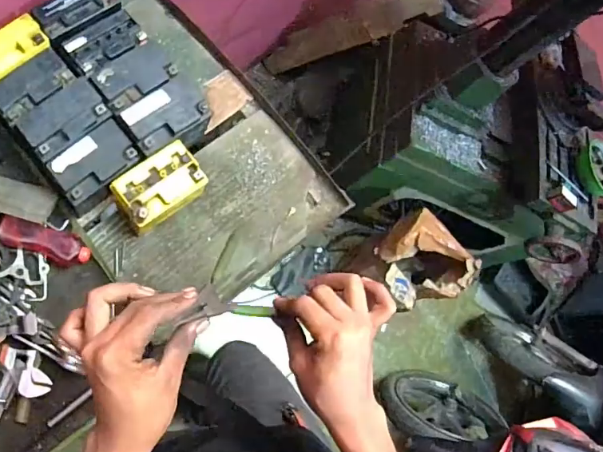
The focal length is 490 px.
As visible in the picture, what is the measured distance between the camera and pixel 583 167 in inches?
42.55

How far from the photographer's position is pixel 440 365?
1.586 meters

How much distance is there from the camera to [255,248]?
710 millimetres

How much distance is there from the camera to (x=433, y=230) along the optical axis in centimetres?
118.4

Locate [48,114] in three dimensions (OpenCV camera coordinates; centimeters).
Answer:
(-30.8, -15.1, 55.4)

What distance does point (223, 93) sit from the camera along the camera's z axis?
2.478ft

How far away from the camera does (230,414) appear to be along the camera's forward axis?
60.4 centimetres

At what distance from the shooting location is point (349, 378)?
0.407m

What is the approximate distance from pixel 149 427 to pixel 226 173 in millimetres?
452

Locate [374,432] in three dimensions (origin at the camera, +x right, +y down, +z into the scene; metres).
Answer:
(0.072, 0.179, 0.411)

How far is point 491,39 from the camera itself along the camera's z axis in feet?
3.519

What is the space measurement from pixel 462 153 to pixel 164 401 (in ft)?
3.261

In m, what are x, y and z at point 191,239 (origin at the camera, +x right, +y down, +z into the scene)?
(-0.154, 0.018, 0.684)

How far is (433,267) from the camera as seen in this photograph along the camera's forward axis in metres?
1.350

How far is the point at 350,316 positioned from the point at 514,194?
0.925 m

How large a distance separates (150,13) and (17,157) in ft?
1.086
